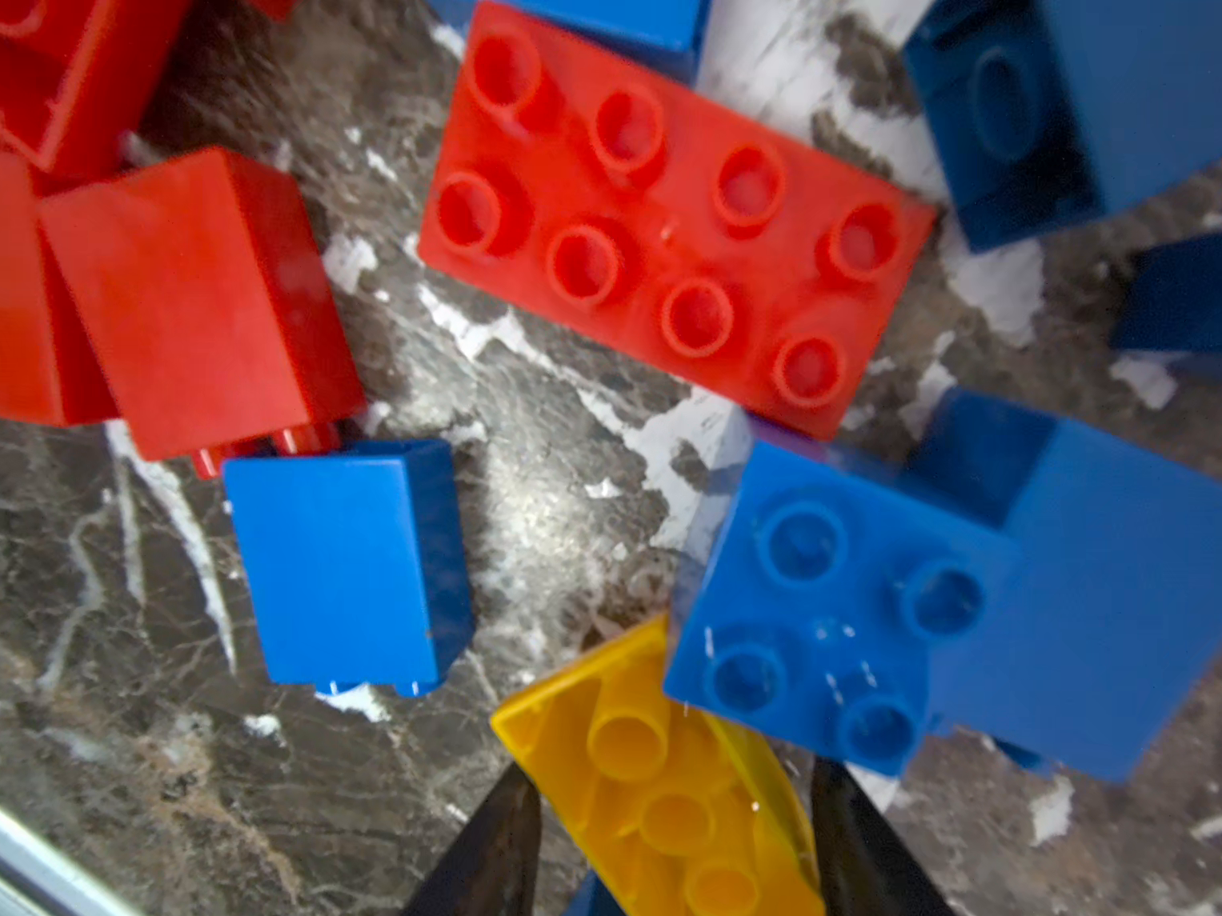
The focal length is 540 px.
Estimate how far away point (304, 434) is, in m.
0.089
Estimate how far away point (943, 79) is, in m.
0.077
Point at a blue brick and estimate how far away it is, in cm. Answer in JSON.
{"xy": [657, 31], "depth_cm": 6.9}
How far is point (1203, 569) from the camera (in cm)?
6.4
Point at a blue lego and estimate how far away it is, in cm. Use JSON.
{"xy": [348, 528], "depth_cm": 8.8}
